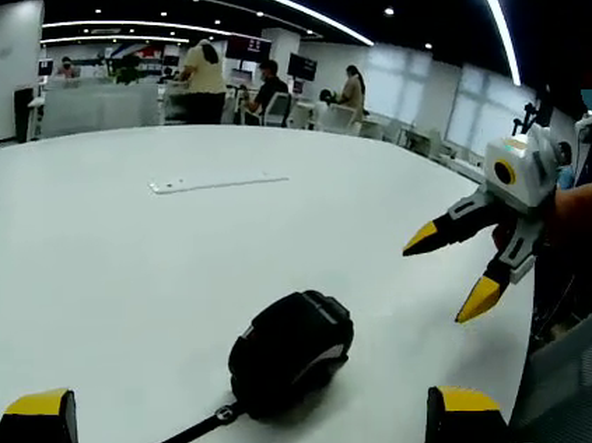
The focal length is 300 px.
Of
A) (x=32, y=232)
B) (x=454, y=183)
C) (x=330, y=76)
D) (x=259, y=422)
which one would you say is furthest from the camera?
(x=330, y=76)

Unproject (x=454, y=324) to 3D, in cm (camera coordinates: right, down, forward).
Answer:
(20.1, 12.3, 31.8)

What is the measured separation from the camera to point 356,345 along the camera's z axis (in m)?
0.261

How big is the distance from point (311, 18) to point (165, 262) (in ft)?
22.396

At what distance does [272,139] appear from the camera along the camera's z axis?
3.275 ft

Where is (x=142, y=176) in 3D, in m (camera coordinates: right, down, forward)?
(-0.288, -0.090, 0.505)

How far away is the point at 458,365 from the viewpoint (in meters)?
0.256

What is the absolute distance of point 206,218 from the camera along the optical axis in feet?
1.352

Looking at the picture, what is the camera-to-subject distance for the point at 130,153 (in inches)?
24.47

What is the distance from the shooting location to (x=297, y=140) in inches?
41.90

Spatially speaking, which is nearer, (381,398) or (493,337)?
(381,398)

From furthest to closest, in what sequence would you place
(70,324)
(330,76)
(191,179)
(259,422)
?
(330,76)
(191,179)
(70,324)
(259,422)

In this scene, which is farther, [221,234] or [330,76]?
[330,76]

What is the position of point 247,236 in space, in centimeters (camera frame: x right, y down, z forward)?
(-6.6, 2.0, 39.4)

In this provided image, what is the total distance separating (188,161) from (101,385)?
54.1 centimetres

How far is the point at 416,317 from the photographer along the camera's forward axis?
31.6 cm

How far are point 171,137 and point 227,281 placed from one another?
656 millimetres

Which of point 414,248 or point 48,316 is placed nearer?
point 48,316

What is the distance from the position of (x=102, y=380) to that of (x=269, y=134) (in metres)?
1.002

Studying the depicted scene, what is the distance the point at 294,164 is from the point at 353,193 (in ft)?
0.616

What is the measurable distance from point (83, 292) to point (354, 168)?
79.0 cm

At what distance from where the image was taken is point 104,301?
0.759 feet

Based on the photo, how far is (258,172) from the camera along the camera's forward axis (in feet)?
2.107
